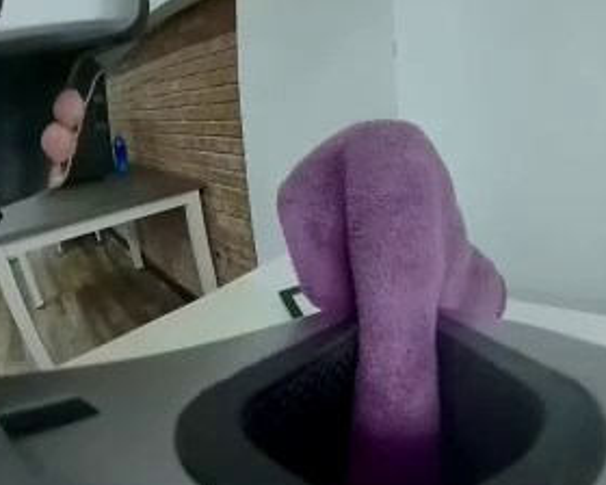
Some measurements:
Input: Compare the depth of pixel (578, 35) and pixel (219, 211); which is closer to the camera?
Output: pixel (578, 35)
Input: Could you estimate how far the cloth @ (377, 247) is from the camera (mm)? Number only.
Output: 89
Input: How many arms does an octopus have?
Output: An octopus has eight arms.
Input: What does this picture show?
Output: A fuzzy purple cloth hangs in a dark opening in front of the camera, with a table and a brick wall in the background.
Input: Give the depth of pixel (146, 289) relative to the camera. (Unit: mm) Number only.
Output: 2125
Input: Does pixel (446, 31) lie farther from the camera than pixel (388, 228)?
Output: Yes.
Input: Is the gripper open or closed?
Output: It's not clear from this photo, because the gripper's fingers can't be made out well enough to tell.
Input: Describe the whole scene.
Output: A soft purple cloth fills the middle of the view, draped down into a dark opening in a grey surface. Behind it are a white surface and pale walls. To the left there is a brick wall, a table with white legs and a dark top, a small blue item, and a wooden-looking floor.
